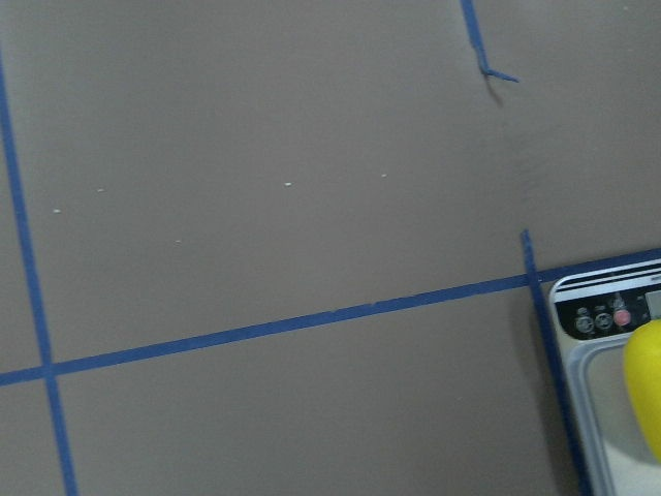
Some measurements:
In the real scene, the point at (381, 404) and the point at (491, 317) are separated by 0.114 m, point to point.
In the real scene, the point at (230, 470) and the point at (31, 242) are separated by 0.257 m, point to point.
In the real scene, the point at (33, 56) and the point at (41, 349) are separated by 0.254 m, point to point.
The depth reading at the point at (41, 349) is 0.405 m.
